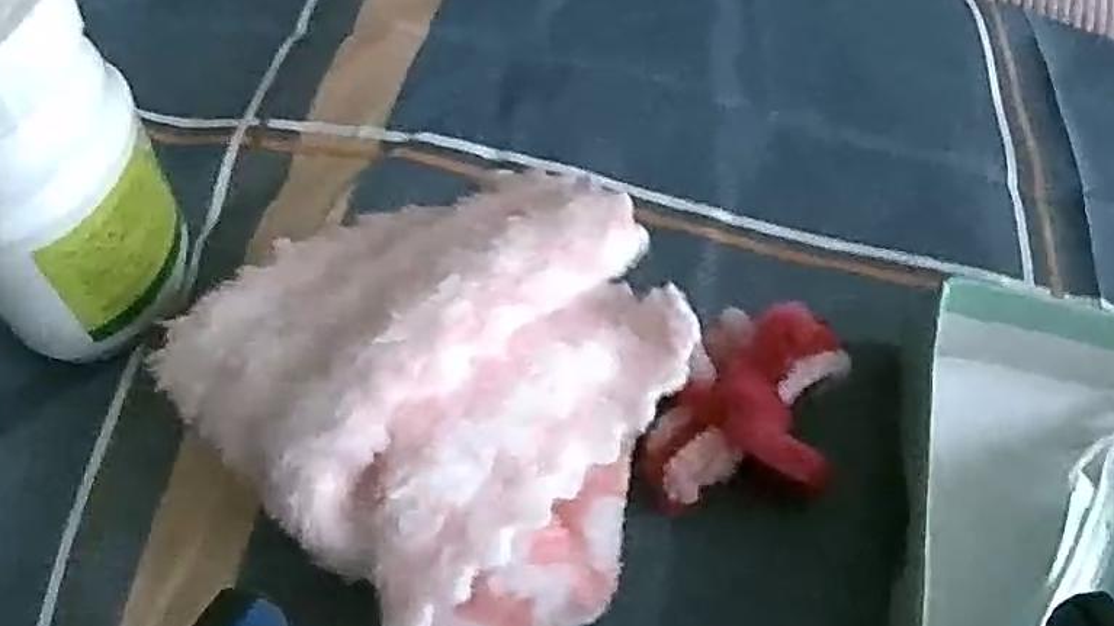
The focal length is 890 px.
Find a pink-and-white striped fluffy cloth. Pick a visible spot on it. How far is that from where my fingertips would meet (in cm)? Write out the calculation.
Where the fingertips would meet: pixel (656, 576), depth ≈ 13.1 cm
Pink-and-white striped fluffy cloth: pixel (432, 391), depth ≈ 15.7 cm
Ahead = object depth - fingertip depth = 15.7 - 13.1 = 2.6 cm
Right of the fingertips ≈ -4.1 cm
Down from the fingertips ≈ -2.6 cm
Total distance = √(ahead² + right² + down²) = √(2.6² + (-4.1)² + (-2.6)²) = 5.5 cm
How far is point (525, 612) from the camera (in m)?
0.162
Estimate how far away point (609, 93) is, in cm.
25.4
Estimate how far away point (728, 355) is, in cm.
19.6
